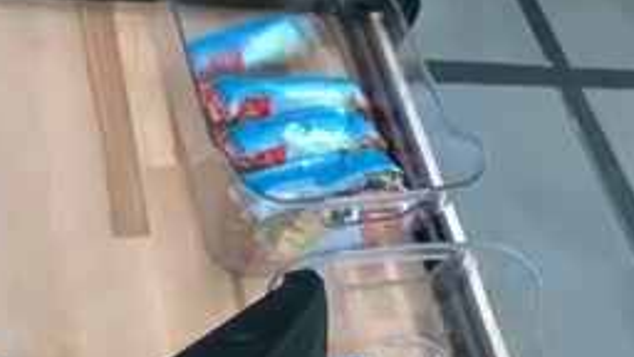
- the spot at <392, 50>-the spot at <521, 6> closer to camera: spot at <392, 50>
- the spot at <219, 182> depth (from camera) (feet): 1.8
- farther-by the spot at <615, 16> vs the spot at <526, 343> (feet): 5.9
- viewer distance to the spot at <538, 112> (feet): 6.6
